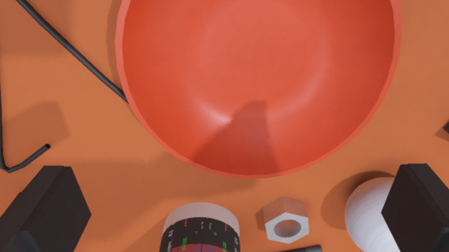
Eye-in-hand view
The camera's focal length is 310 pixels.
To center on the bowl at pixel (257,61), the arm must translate right.
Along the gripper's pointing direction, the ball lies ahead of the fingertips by 2.4 in.
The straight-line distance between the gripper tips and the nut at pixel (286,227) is 6.5 in.
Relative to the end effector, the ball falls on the right.
